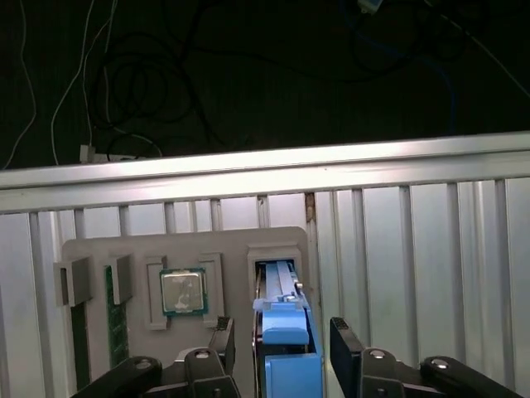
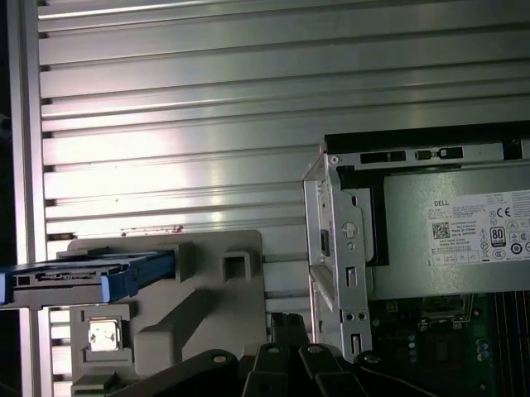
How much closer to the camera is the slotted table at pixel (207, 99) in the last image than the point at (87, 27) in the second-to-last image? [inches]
29.2 in.
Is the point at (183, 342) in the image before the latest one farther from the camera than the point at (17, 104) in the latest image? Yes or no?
No.
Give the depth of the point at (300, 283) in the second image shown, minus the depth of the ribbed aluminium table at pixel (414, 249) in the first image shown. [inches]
3.3 in.
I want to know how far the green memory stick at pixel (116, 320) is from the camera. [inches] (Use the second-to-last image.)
Around 10.2 in.
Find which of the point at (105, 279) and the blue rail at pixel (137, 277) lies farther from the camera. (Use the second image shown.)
The blue rail at pixel (137, 277).
